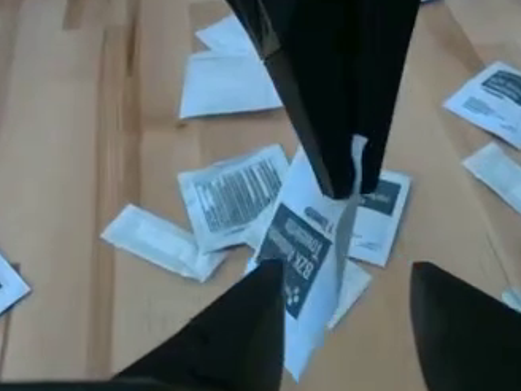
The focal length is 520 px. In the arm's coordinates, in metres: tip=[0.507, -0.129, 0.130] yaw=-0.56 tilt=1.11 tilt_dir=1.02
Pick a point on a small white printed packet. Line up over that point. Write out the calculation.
Small white printed packet: pixel (312, 259)
Where the gripper would land: (349, 298)
Offset right in the picture ≈ -0.009 m
Offset up in the picture ≈ 0.009 m
Picture right, in the arm's axes = (cos(yaw), sin(yaw)) = (cos(-0.56), sin(-0.56)) = (0.847, -0.531)
Picture up, in the arm's axes = (-sin(yaw), cos(yaw)) = (0.531, 0.847)
Move = offset right × picture right + offset up × picture up = -0.009 × (0.847, -0.531) + 0.009 × (0.531, 0.847) = (-0.003, 0.012) m
Goal = tip + move = (0.507, -0.129) + (-0.003, 0.012) = (0.504, -0.117) m
Length of the move = √((-0.003)² + 0.012²) = 0.012 m
Lined up to begin with (within 0.02 m)? 0.012 < 0.02, so yes
